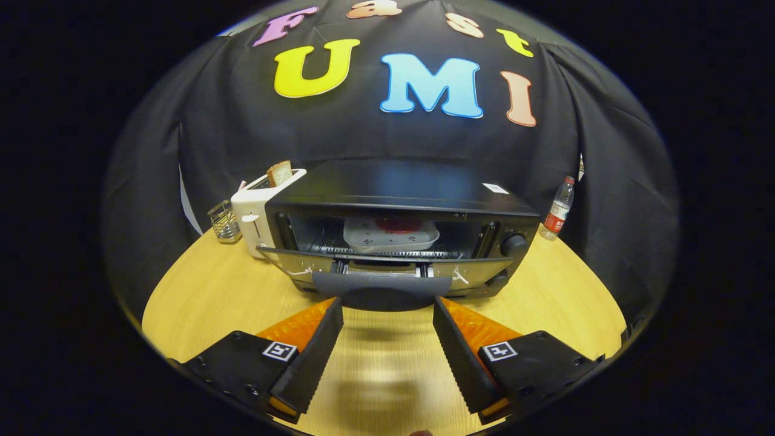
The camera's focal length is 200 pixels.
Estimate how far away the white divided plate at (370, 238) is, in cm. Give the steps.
Physical size ≈ 13.8 cm
Edges: (343, 234), (437, 238)
Apparent size = √((437 − 343)² + (238 − 234)²) = 94 px
Distance = focal length × physical size ÷ apparent size = 200 × 13.8 ÷ 94 = 29.4 cm
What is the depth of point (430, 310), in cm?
26.7
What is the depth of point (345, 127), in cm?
56.7
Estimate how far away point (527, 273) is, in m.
0.334
